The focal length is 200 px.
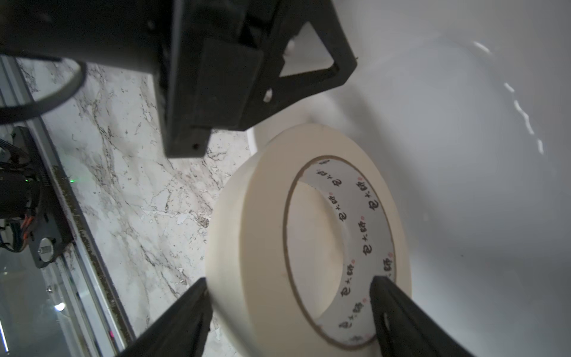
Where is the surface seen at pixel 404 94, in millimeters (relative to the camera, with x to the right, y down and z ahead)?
(89, -58, 150)

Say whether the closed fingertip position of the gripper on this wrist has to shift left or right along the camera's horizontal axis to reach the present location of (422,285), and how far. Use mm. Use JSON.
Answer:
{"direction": "right", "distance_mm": 95}

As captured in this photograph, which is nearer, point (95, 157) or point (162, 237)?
point (162, 237)

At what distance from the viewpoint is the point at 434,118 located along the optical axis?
0.143 m

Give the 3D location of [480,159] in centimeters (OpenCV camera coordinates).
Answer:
(13.1, -1.2, 13.4)

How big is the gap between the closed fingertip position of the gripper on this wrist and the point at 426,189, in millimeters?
118

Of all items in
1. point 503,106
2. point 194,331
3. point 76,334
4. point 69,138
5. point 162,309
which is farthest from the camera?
point 69,138

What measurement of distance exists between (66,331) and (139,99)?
293mm

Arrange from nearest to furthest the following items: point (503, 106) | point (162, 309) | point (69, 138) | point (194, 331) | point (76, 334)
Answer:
point (194, 331), point (503, 106), point (162, 309), point (76, 334), point (69, 138)

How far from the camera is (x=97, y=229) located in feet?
0.835

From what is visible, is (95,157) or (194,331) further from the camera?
(95,157)

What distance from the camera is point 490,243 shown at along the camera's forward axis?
0.131 meters

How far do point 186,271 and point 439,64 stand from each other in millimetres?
280

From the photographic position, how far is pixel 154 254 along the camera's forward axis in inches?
8.81

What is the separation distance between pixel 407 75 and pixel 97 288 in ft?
1.293

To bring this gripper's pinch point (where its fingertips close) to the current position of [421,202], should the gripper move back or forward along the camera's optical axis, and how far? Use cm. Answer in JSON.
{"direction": "forward", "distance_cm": 4.8}

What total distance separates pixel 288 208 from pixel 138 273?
0.819ft

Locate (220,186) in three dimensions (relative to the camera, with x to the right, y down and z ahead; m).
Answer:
(-0.065, 0.009, 0.199)

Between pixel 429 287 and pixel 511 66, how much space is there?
0.144 m

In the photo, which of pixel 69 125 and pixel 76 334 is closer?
pixel 76 334

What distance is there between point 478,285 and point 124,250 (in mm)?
338

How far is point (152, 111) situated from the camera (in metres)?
0.228

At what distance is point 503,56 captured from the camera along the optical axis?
12.7 cm

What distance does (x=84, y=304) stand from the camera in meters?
0.253

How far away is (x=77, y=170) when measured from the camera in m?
0.270

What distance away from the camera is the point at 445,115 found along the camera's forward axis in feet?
0.463

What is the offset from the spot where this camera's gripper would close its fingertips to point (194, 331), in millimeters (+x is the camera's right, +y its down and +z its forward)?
(-39, 9, -12)
